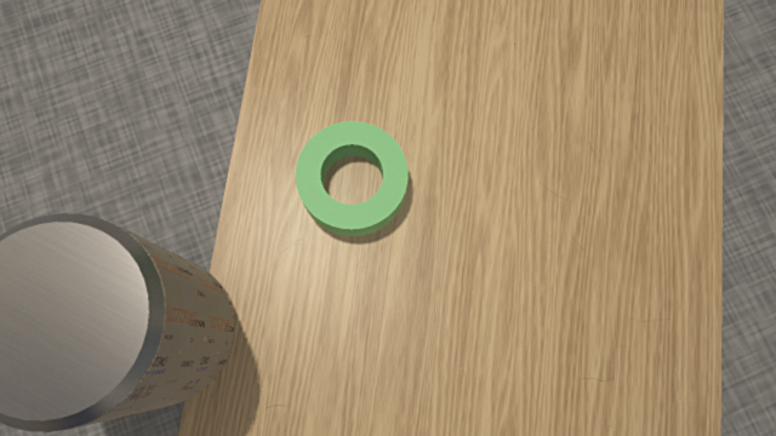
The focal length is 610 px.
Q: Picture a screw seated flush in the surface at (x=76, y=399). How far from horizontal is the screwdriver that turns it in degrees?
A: 90 degrees.
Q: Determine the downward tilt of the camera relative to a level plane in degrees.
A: 77 degrees.
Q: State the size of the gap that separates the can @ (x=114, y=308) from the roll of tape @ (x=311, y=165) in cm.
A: 5.8 centimetres.
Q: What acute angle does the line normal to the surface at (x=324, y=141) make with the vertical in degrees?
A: 0 degrees.
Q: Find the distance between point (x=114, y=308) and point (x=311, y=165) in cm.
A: 13.2 centimetres.
